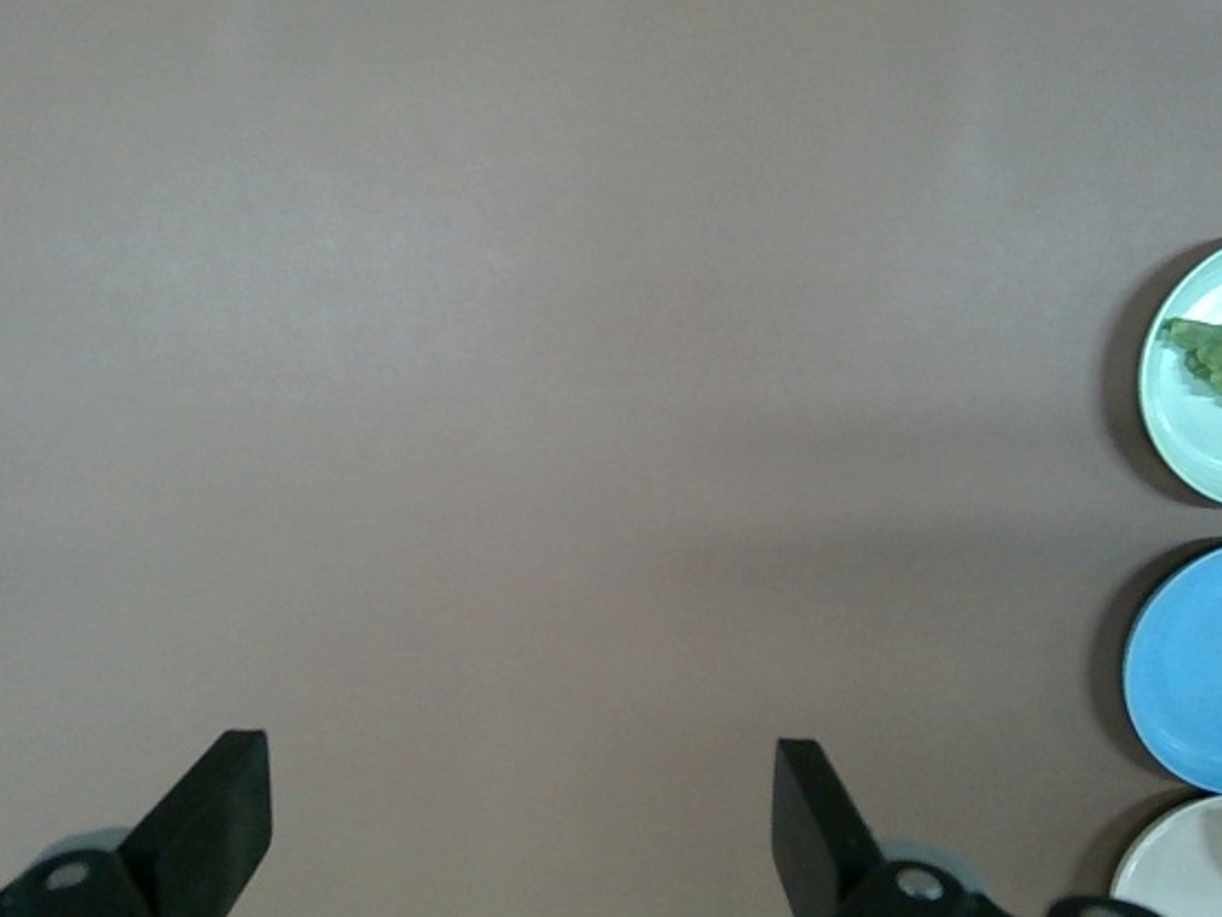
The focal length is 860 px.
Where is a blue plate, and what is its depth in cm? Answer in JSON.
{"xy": [1201, 655], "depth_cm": 63.3}
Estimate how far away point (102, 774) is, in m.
0.67
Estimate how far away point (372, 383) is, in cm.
62.9
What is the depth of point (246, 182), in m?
0.61
